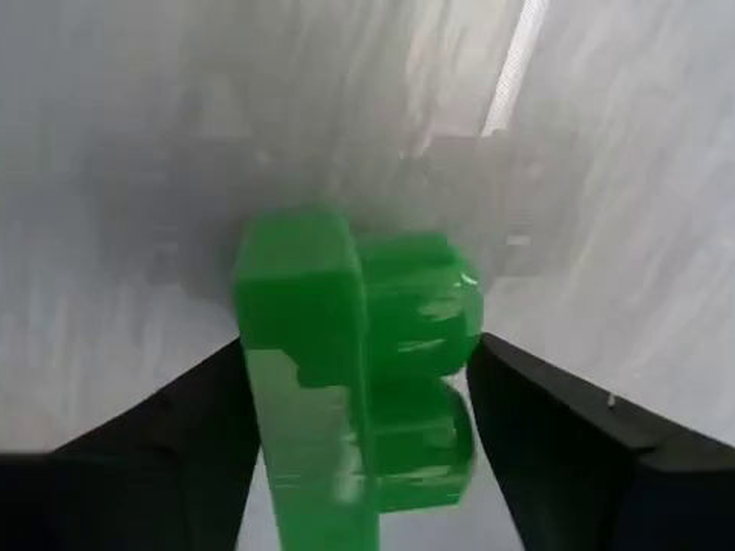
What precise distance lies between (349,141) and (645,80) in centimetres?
5.7

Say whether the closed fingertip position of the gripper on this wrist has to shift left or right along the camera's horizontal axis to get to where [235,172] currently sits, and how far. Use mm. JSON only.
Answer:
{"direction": "left", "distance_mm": 27}

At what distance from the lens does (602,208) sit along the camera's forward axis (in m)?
0.107

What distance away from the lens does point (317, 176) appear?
0.098 m

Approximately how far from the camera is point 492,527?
0.468 ft

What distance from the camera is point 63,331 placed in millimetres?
106

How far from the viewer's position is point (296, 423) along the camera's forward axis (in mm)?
76

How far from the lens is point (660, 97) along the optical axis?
0.099 metres

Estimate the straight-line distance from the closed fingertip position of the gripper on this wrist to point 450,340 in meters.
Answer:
0.029

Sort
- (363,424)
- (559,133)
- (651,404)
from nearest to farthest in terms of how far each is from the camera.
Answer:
(363,424)
(559,133)
(651,404)

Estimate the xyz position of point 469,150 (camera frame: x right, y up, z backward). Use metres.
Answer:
(0.020, 0.024, -0.099)

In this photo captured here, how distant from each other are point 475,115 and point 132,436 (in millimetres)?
80

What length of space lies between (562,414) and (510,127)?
0.054m

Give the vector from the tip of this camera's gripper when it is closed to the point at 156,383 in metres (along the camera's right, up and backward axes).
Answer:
(-0.051, -0.007, -0.004)

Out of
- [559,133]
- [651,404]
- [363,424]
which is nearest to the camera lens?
[363,424]

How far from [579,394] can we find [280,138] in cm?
6.8

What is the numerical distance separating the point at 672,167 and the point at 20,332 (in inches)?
5.67

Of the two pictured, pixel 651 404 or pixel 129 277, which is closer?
pixel 129 277

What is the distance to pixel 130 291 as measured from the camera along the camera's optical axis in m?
0.104

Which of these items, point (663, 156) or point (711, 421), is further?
point (711, 421)

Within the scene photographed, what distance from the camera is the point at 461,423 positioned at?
0.090 meters

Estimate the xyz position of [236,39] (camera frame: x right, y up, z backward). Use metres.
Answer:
(-0.023, 0.042, -0.087)

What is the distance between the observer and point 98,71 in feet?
0.283

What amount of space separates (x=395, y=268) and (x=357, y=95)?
3.5 centimetres

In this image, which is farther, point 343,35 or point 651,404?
point 651,404

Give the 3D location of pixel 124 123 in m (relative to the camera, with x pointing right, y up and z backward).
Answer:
(-0.046, 0.029, -0.090)

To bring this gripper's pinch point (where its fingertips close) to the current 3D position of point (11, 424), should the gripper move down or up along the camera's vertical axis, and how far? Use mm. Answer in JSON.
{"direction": "down", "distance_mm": 19}
